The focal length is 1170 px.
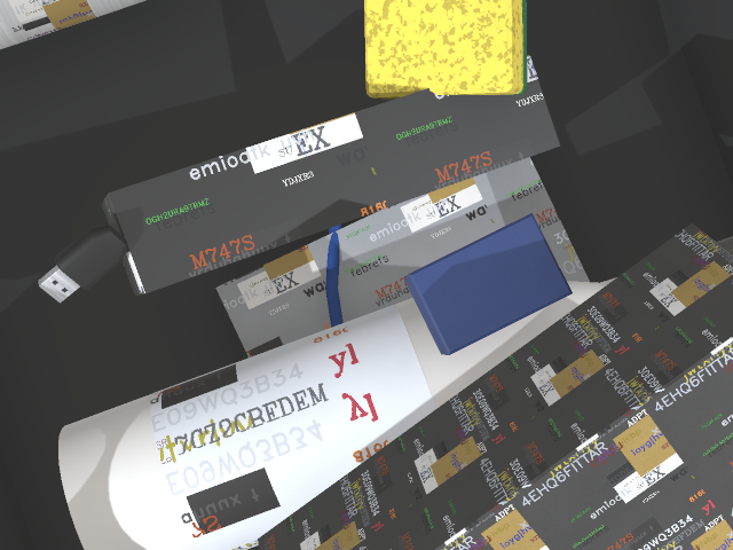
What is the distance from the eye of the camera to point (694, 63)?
0.59 m

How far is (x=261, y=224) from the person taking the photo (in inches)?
19.40

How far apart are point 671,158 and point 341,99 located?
0.558 ft

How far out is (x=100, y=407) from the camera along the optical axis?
22.78 inches

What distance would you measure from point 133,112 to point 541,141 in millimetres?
204

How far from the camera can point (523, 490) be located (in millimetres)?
359

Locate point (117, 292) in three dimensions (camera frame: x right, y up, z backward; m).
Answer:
(-0.123, -0.009, -0.582)

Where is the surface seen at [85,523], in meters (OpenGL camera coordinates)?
(-0.111, -0.098, -0.467)

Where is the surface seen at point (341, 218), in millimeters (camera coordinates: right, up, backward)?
(-11, 24, -502)

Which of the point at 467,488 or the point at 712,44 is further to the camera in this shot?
the point at 712,44

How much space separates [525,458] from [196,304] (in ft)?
0.84

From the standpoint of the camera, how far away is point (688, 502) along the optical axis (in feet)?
1.22

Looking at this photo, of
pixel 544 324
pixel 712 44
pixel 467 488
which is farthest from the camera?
pixel 712 44

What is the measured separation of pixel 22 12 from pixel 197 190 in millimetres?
135

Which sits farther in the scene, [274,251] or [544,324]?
[274,251]

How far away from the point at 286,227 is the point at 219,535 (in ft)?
0.42

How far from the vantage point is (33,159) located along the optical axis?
584mm

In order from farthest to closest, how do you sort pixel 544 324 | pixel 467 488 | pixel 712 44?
pixel 712 44
pixel 544 324
pixel 467 488

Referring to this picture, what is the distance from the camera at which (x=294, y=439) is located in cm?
46.8

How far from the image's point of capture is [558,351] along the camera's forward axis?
1.330 feet

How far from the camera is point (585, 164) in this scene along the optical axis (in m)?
0.59

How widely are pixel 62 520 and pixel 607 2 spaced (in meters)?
0.38
